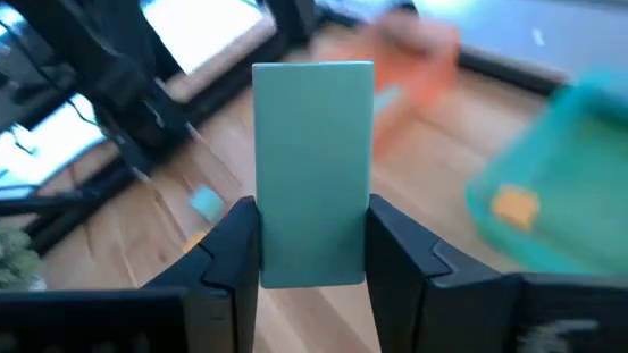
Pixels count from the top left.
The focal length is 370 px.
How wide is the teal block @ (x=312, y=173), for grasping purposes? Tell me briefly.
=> That'd be about 3.0 cm.
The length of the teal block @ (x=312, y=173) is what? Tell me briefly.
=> It measures roughly 6.1 cm.
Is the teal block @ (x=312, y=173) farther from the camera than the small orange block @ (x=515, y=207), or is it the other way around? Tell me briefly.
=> The small orange block is more distant.
